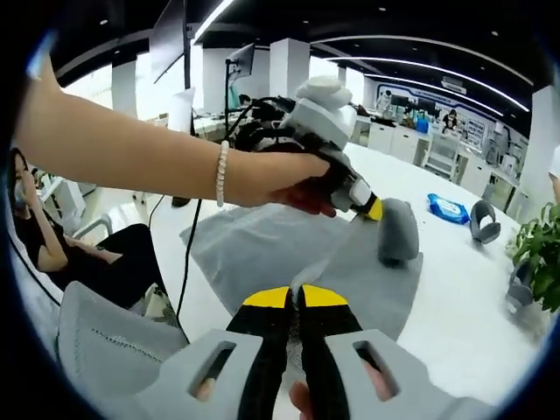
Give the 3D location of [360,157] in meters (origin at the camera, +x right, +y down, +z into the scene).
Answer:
(0.372, -0.252, 0.910)

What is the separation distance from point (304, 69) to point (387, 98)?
300.1cm

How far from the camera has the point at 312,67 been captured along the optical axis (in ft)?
14.852

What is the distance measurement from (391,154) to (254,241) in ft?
8.912

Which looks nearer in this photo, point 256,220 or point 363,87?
point 256,220

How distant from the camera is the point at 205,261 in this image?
0.338 metres

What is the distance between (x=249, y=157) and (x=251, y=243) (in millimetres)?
274

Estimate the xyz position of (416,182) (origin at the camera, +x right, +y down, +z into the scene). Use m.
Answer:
(0.562, -0.099, 0.683)

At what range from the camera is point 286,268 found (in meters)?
0.335

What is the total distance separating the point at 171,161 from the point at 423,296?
0.433 meters

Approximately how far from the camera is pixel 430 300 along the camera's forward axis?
24.5 centimetres

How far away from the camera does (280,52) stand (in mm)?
3392

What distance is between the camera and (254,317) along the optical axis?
0.074 m

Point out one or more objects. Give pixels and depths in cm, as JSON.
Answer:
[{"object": "towel", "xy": [262, 249], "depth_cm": 37.5}]

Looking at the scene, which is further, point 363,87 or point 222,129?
point 363,87

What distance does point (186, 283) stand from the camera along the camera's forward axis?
28.9cm

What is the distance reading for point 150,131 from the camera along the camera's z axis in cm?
10.6

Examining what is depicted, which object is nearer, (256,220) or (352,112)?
(352,112)
